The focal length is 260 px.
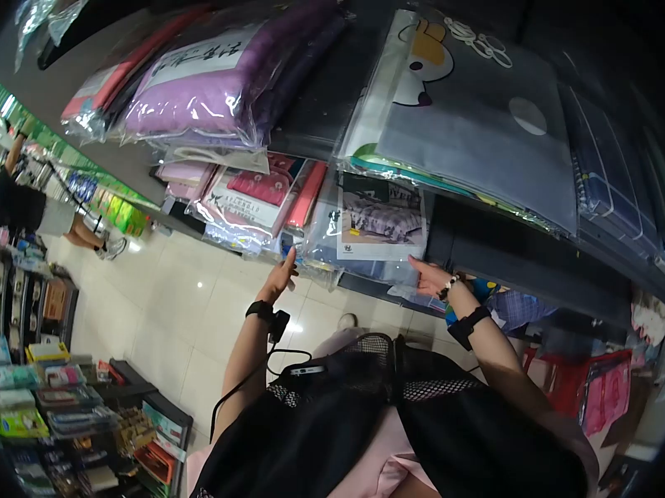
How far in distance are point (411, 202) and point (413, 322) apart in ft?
2.877

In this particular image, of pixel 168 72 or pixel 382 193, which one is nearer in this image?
pixel 168 72

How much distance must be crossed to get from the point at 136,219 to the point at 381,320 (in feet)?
4.987

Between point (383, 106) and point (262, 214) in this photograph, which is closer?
point (383, 106)

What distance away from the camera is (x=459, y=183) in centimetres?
23.0

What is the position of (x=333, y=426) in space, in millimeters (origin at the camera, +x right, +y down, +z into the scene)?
(2, 179, 212)

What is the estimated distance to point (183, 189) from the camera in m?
0.677

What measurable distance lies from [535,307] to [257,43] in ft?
3.149

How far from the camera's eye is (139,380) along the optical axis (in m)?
1.035

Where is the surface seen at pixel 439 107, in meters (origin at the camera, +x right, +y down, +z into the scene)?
(0.126, -0.165, 0.246)

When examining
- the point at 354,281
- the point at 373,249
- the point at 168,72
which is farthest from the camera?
the point at 354,281

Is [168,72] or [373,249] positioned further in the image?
[373,249]

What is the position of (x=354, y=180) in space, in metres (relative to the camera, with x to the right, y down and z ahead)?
(0.051, -0.159, 0.580)

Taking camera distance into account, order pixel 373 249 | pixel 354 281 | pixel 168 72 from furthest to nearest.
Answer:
1. pixel 354 281
2. pixel 373 249
3. pixel 168 72

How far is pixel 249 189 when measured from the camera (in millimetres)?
572

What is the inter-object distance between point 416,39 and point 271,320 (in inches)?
21.04

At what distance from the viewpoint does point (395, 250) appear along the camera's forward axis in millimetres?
550

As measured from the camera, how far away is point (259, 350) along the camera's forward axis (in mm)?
389

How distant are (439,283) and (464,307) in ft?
0.251

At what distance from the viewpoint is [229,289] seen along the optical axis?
4.327ft

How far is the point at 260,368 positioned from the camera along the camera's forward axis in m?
0.364

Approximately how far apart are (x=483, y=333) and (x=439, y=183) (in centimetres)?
28.6

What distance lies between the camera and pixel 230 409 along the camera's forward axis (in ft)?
0.860
